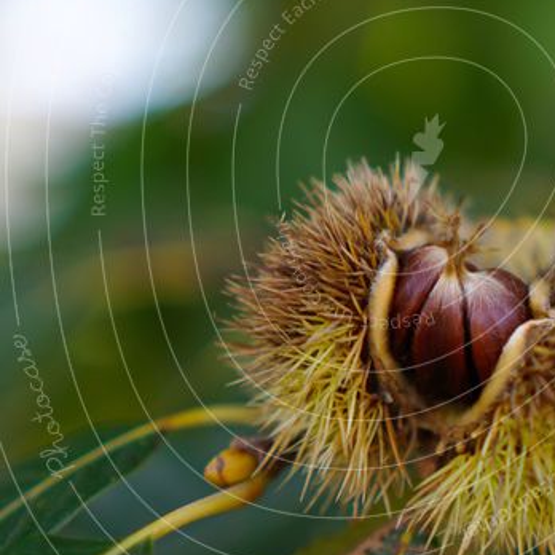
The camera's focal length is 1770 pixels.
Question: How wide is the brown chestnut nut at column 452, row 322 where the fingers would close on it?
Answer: 2.2 cm.

